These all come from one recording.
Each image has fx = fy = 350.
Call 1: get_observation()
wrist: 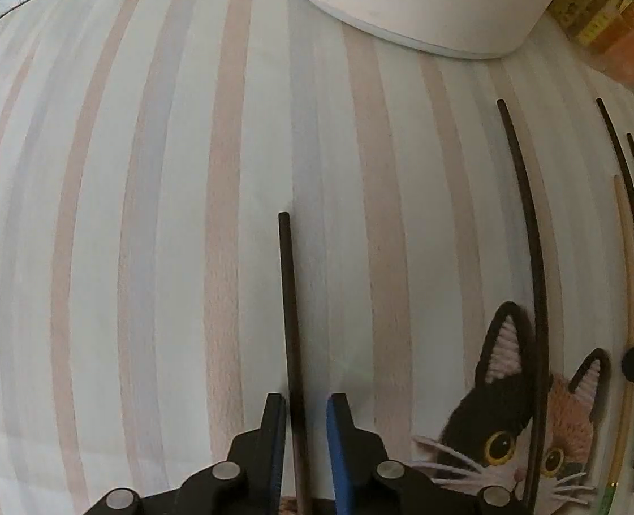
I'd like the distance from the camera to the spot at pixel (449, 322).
129 millimeters
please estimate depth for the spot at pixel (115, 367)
117 millimeters
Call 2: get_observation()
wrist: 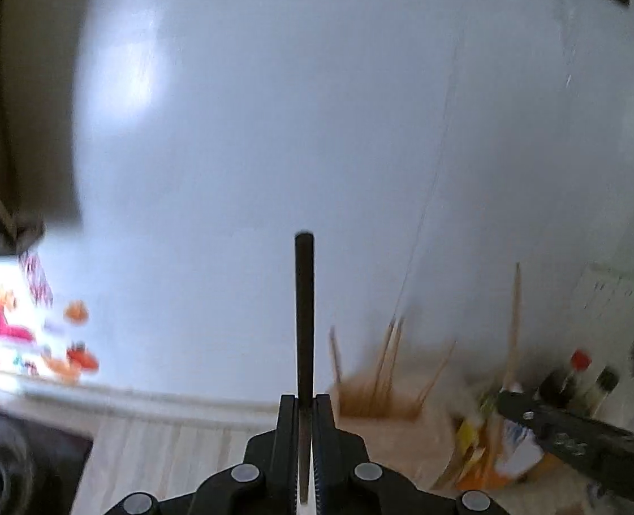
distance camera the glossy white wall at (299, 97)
269 millimeters
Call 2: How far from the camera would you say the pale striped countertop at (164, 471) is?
386 millimeters
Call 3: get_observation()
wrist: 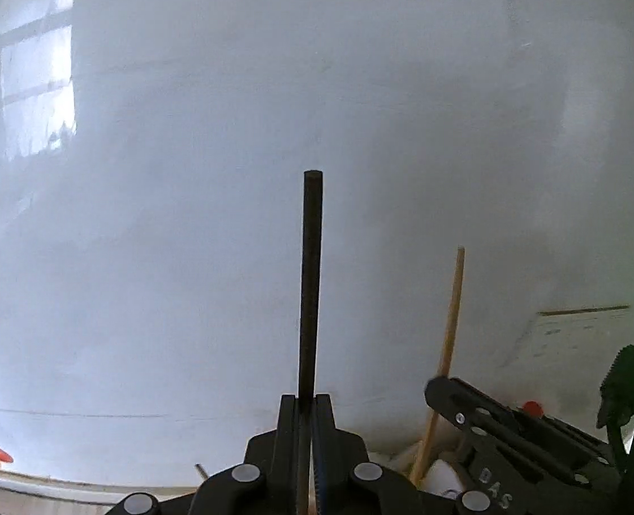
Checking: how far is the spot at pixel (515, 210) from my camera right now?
255 millimeters
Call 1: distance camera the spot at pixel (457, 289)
132 millimeters
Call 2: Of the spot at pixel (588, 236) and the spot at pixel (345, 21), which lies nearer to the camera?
The spot at pixel (345, 21)
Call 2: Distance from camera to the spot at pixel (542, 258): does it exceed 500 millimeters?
No
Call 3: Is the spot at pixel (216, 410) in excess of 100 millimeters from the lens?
Yes
